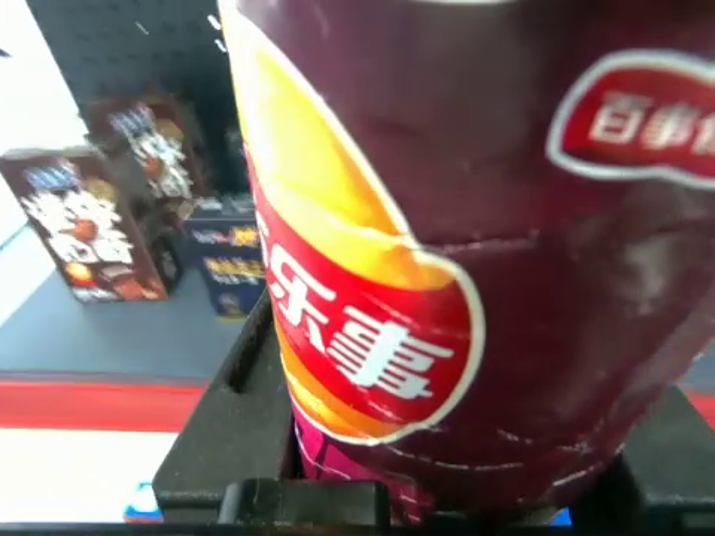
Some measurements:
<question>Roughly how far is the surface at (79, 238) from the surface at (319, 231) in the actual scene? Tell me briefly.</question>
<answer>Straight-line distance, the surface at (79, 238) to the surface at (319, 231): 45.4 cm.</answer>
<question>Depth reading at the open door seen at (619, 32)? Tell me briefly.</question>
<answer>No open door in view, so I can't say.</answer>
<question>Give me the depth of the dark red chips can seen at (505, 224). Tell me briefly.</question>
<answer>From the lens, the dark red chips can seen at (505, 224) is about 4.2 cm away.</answer>
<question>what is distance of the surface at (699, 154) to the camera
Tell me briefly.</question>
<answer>The camera sees the surface at (699, 154) at a depth of 3.7 cm.</answer>
